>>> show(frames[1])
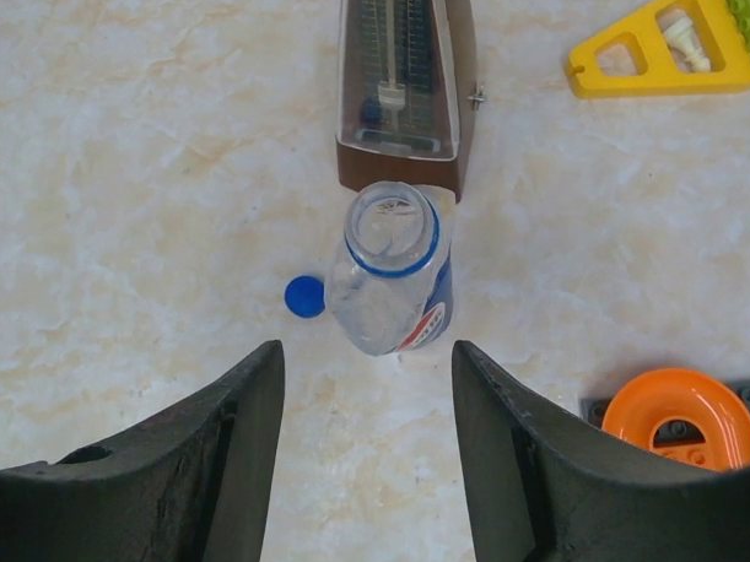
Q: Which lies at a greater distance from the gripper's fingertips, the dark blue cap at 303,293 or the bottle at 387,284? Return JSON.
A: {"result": "dark blue cap"}
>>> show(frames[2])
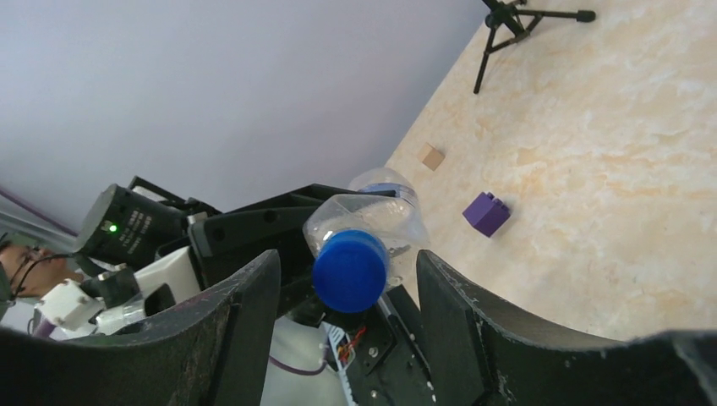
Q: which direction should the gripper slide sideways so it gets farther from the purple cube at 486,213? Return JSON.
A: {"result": "left"}
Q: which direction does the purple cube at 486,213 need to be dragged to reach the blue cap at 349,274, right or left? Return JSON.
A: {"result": "left"}
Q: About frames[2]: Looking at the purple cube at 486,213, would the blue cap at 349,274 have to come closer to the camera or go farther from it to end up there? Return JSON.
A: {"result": "farther"}
